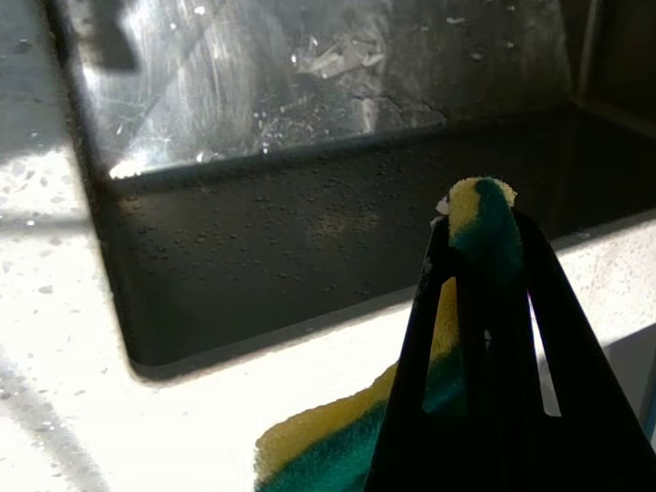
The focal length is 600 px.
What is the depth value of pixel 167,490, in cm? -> That's 30.7 cm.
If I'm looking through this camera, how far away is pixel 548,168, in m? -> I'd say 0.487 m.
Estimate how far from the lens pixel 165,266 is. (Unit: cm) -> About 37.4 cm from the camera.
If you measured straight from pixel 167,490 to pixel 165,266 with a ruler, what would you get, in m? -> roughly 0.127 m
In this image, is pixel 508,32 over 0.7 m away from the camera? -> No.
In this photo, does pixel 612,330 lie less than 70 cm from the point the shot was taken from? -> Yes.
